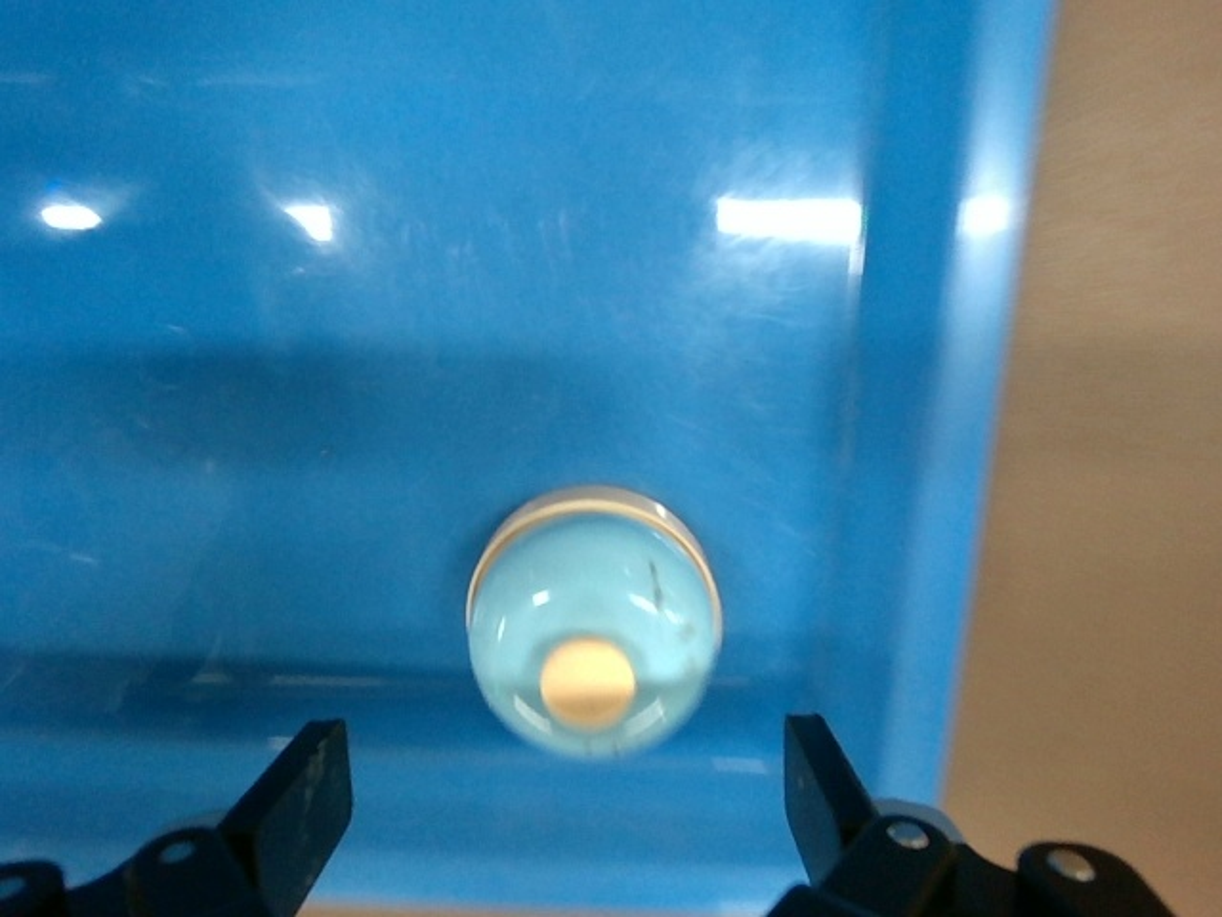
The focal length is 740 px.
distance camera to the pale blue bell ... 161 mm
the pale blue bell width, estimated ... 62 mm
